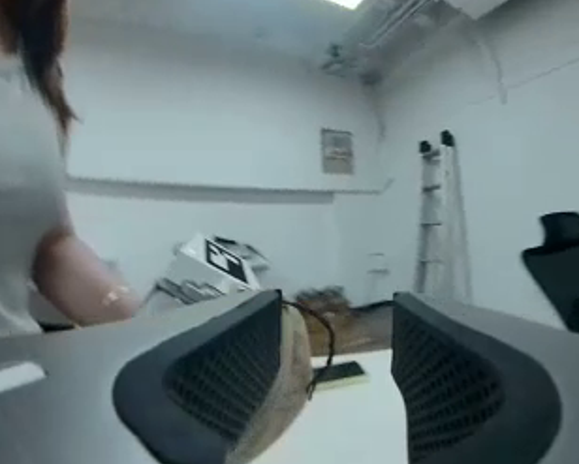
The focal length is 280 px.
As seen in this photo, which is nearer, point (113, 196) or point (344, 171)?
point (113, 196)

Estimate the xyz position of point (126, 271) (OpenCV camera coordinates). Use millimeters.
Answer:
(-1419, 391, 2457)

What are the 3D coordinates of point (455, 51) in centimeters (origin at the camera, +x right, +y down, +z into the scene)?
(154.8, -163.7, 199.5)

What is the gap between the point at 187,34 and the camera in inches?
97.20

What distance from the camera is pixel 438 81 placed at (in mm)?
2242

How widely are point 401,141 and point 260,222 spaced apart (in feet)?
5.73

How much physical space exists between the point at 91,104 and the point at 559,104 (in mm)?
3852

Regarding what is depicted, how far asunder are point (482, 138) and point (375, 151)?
1410 mm

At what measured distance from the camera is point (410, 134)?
2.69 metres

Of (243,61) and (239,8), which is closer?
(239,8)

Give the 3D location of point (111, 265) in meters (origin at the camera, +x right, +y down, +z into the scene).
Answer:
(-1.547, 0.351, 2.418)

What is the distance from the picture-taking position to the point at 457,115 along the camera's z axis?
2.12 meters

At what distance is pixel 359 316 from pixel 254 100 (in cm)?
249.4

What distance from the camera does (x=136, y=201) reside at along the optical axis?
8.109 ft

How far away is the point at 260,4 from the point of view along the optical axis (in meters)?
2.15

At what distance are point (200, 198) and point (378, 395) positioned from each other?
96.45 inches

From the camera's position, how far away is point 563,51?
44.86 inches

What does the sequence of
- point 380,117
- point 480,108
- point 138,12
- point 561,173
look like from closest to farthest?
1. point 561,173
2. point 480,108
3. point 138,12
4. point 380,117

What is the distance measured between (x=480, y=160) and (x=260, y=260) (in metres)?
2.03

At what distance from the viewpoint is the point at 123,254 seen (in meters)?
2.45

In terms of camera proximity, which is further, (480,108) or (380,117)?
(380,117)

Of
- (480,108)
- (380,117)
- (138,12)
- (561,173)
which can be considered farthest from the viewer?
(380,117)

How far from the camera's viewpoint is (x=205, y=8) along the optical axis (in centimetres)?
219.5
